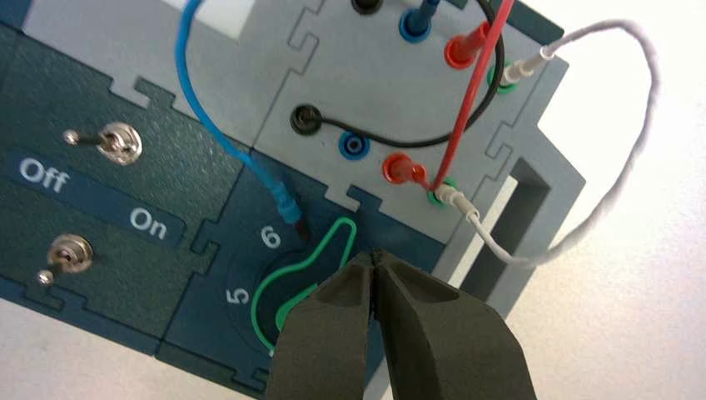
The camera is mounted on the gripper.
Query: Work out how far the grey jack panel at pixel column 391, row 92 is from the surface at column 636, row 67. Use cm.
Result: 21.6 centimetres
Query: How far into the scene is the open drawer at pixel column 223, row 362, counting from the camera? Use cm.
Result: The camera can't see the open drawer from here.
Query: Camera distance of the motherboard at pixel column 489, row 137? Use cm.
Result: I'd need a view that shows the motherboard, and this one doesn't.
